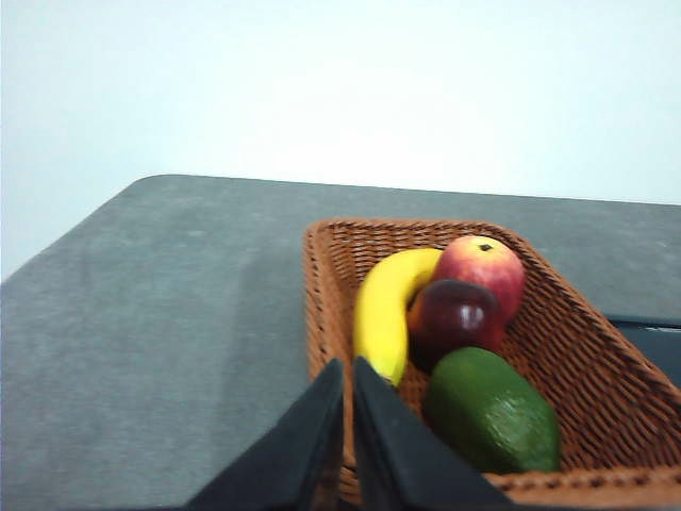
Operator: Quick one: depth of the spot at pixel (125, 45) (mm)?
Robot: Roughly 634 mm from the viewpoint.
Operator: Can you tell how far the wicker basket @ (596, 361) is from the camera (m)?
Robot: The camera is 0.299 m from the wicker basket @ (596, 361).
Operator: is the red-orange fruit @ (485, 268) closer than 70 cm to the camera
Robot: yes
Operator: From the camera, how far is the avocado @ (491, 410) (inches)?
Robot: The avocado @ (491, 410) sits about 9.5 in away.
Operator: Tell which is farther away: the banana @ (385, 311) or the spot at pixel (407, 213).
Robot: It's the spot at pixel (407, 213).
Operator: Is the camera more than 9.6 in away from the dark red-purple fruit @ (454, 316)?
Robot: yes
